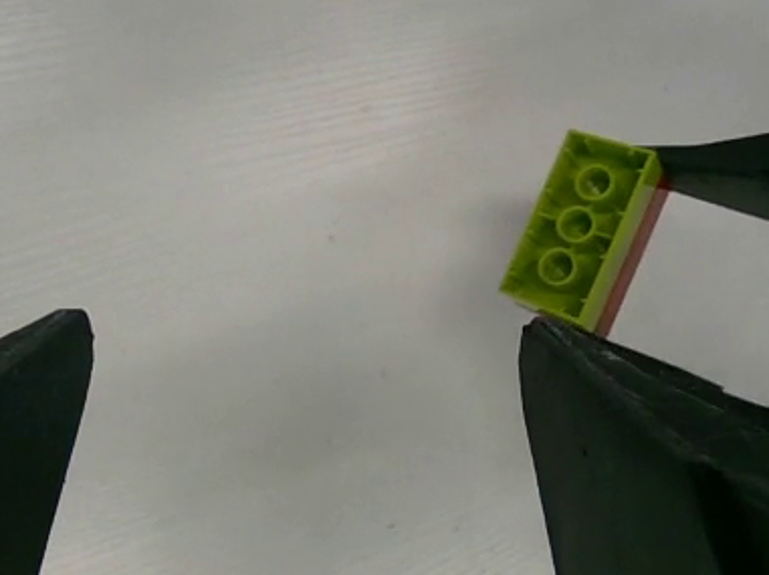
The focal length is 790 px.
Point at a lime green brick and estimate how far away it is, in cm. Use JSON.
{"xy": [600, 188], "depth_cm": 27.4}
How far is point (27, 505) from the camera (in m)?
0.119
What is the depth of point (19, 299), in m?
0.307
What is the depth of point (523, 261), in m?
0.273
